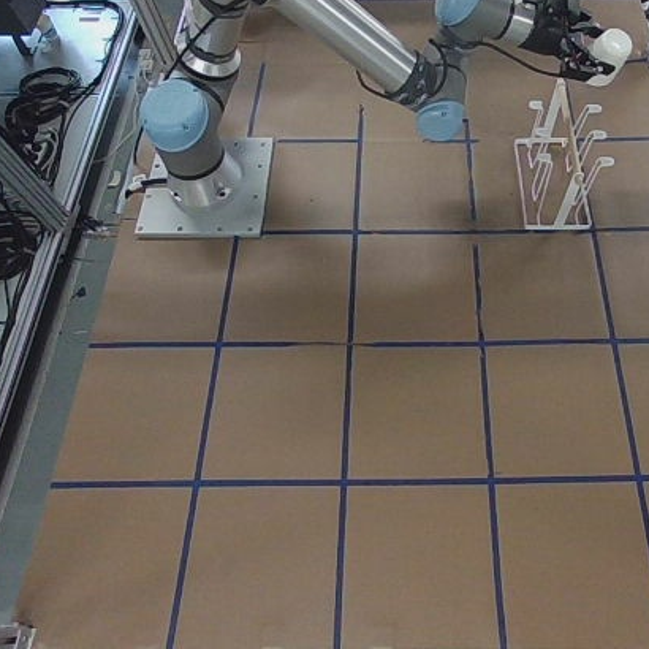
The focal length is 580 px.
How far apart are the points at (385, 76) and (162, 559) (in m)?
0.809
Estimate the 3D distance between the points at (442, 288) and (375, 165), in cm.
32.8
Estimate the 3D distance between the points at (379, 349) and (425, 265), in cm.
19.4
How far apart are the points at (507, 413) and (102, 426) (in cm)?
68.9
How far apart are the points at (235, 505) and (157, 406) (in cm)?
22.4
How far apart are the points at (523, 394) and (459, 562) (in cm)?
28.4
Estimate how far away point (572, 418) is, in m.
0.993
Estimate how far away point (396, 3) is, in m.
1.530
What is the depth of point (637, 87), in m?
1.370
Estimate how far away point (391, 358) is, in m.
1.051
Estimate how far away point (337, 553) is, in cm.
89.2
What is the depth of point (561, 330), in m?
1.069
